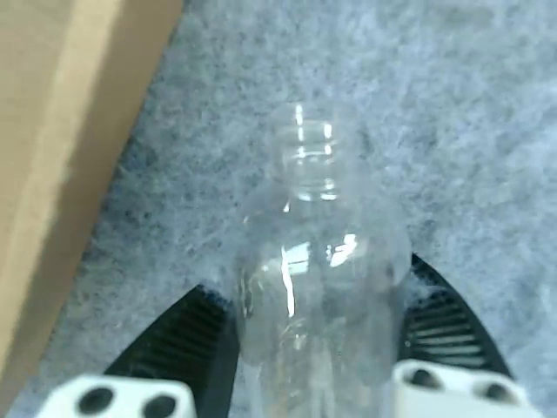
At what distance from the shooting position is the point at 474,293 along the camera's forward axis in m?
0.123

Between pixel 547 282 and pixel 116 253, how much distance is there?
13.3 centimetres

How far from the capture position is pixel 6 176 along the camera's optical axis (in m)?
0.111

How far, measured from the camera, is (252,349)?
0.111 metres

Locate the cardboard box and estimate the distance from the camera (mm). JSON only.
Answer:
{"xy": [61, 131], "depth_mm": 63}

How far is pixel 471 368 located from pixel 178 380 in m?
0.058

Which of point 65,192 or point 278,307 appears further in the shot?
point 278,307

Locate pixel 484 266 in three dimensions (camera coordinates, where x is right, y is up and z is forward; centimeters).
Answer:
(6.2, -1.7, 11.8)

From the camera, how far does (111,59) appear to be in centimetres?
6.2

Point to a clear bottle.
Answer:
[318,252]

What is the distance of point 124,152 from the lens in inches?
4.24

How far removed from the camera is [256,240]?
4.19 inches

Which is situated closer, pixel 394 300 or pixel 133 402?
pixel 133 402

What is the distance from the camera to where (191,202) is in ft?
0.373

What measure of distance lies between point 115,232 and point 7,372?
0.044m

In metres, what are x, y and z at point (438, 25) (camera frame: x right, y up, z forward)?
(0.036, 0.041, 0.089)

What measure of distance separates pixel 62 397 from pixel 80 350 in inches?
3.20

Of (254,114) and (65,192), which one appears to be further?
(254,114)

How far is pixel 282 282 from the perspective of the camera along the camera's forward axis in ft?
0.334
